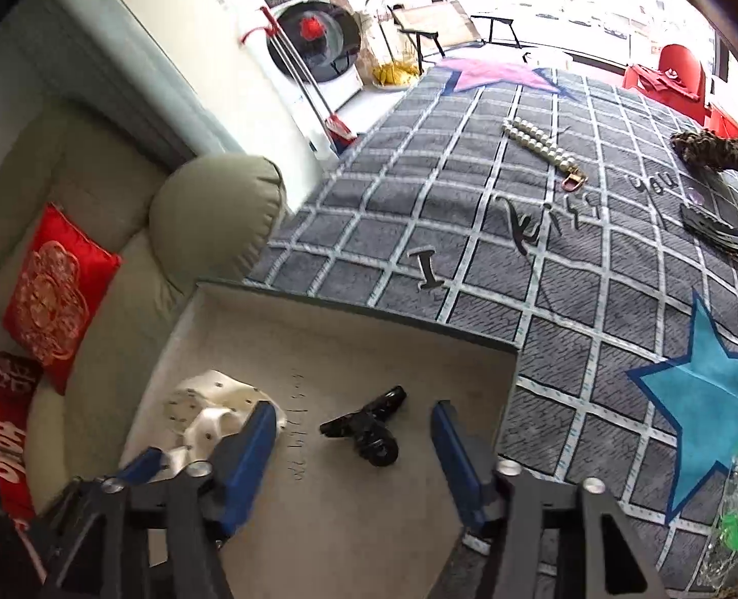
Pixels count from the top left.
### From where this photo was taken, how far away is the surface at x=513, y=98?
25.8 centimeters

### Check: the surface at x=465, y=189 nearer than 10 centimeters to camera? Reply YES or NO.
NO

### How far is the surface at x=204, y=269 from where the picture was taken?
40.1 centimeters

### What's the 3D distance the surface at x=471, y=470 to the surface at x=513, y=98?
34.5 centimeters

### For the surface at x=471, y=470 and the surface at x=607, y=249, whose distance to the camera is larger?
The surface at x=607, y=249

